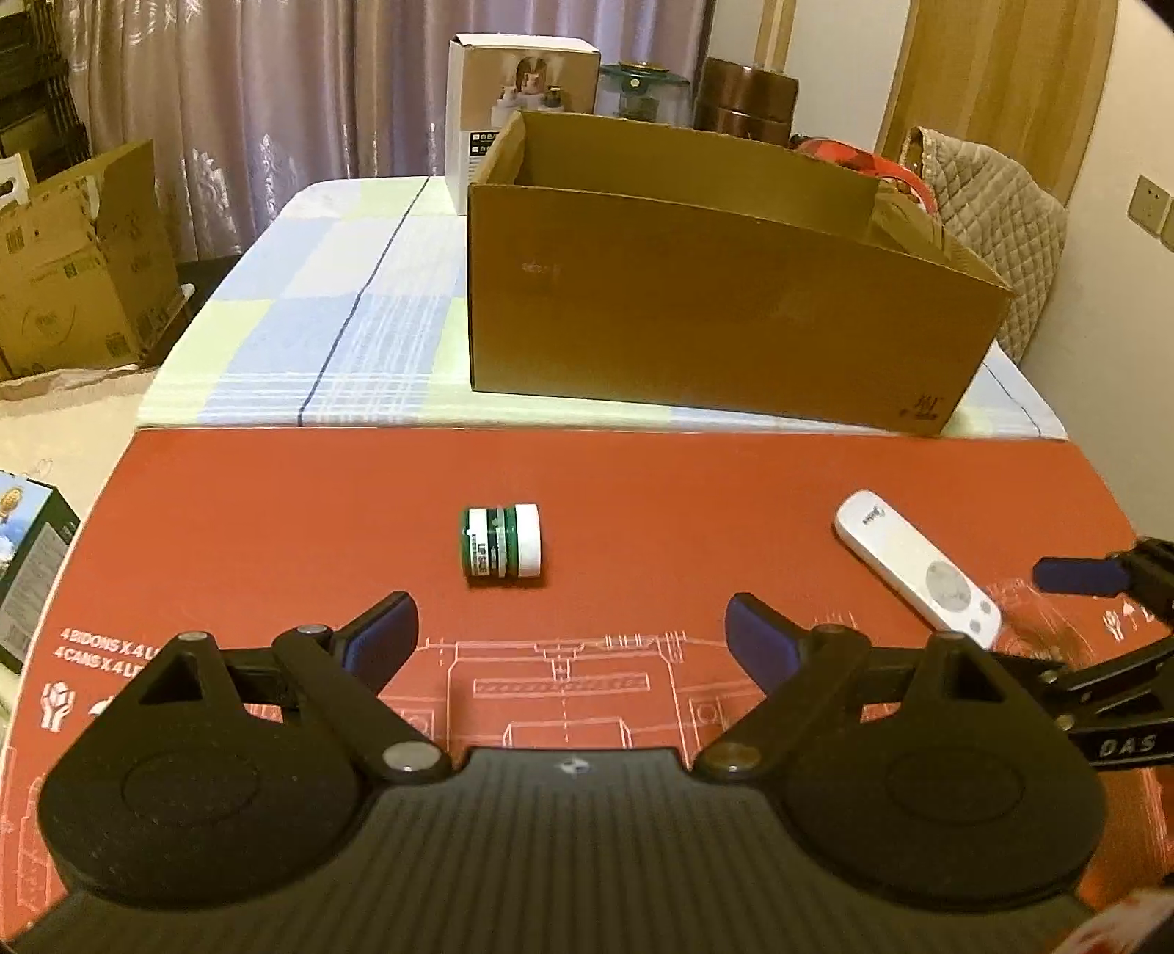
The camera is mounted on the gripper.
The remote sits 10.2in from the camera.
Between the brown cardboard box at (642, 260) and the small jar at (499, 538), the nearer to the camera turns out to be the small jar.
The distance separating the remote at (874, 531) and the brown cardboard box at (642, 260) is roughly 7.3in.
